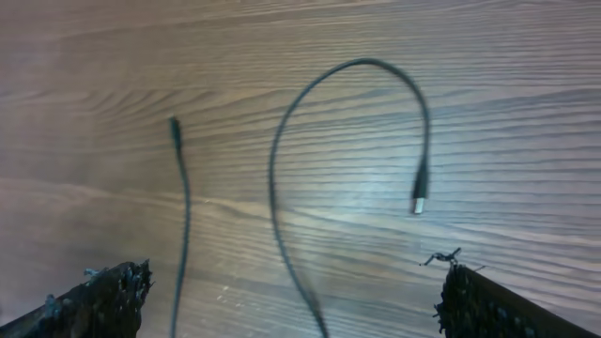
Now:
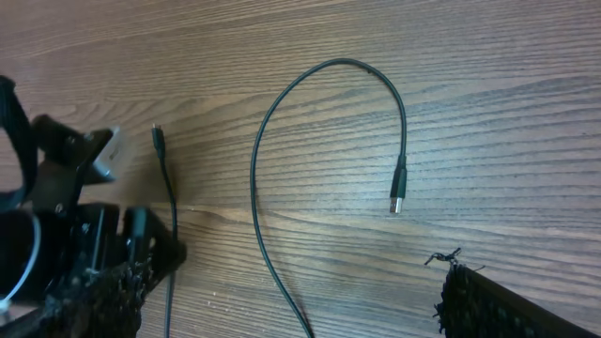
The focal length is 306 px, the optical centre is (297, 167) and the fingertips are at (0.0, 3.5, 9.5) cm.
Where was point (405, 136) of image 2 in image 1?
[428, 137]
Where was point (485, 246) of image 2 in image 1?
[504, 250]
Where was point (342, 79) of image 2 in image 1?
[366, 79]
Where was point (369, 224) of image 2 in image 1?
[388, 224]
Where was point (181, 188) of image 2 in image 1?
[196, 179]
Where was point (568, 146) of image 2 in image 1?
[592, 156]
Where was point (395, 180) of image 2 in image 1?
[417, 181]
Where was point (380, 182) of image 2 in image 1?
[401, 182]
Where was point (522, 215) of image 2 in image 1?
[543, 221]
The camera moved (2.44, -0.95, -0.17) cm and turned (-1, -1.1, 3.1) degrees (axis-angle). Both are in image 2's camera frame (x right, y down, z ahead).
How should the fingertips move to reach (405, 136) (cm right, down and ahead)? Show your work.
In image 1: (428, 137)
Lens distortion: small
Without the rotation = (428, 137) rotated by (1, 1.1, -3.1) degrees = (433, 124)
Parallax in x = 433 − 405 = 28 px
Pixels from centre = 433 − 297 = 136 px
Depth = (focal length × move right − pixels from centre × move ahead) ÷ parallax = (306 × 2.44 − 136 × (-0.17)) ÷ 28 = (746.64 − (-23.12)) ÷ 28 = 769.76 ÷ 28 = 27.5 cm
Right of the camera = (x − centre x) × depth ÷ focal length = (405 − 297) × 27.5 ÷ 306 = 9.7 cm
Down from the camera = (y − centre y) × depth ÷ focal length = (136 − 167) × 27.5 ÷ 306 = -2.8 cm
Offset = (right, down, depth) − fingertips = (9.7, -2.8, 27.5) − (0.0, 3.5, 9.5) = (9.7, -6.3, 18.0) cm
Between the fingers? no
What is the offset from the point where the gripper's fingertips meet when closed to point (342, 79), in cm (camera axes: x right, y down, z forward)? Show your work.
In image 1: (366, 79)
Lens distortion: small
Without the rotation = (366, 79) rotated by (1, 1.1, -3.1) degrees = (368, 69)
Parallax in x = 368 − 342 = 26 px
Pixels from centre = 368 − 297 = 71 px
Depth = (focal length × move right − pixels from centre × move ahead) ÷ parallax = (306 × 2.44 − 71 × (-0.17)) ÷ 26 = (746.64 − (-12.07)) ÷ 26 = 758.71 ÷ 26 = 29.2 cm
Right of the camera = (x − centre x) × depth ÷ focal length = (342 − 297) × 29.2 ÷ 306 = 4.3 cm
Down from the camera = (y − centre y) × depth ÷ focal length = (79 − 167) × 29.2 ÷ 306 = -8.4 cm
Offset = (right, down, depth) − fingertips = (4.3, -8.4, 29.2) − (0.0, 3.5, 9.5) = (4.3, -11.9, 19.7) cm
Between the fingers? no
